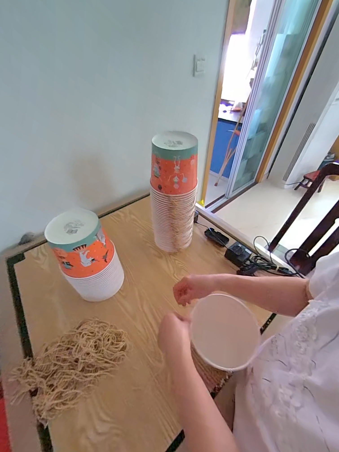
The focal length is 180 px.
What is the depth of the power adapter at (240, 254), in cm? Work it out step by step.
Edge pixels: (228, 247), (246, 261)
Physical span ≈ 9.3 cm
Span in pixels = √((246 - 228)² + (261 - 247)²) = 23 px
Depth = focal length · physical span / span in pixels = 180 · 9.3 / 23 = 72.8 cm
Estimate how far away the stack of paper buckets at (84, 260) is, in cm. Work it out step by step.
Edge pixels: (64, 212), (107, 299)
Physical span ≈ 30.1 cm
Span in pixels = √((107 - 64)² + (299 - 212)²) = 97 px
Depth = focal length · physical span / span in pixels = 180 · 30.1 / 97 = 55.9 cm
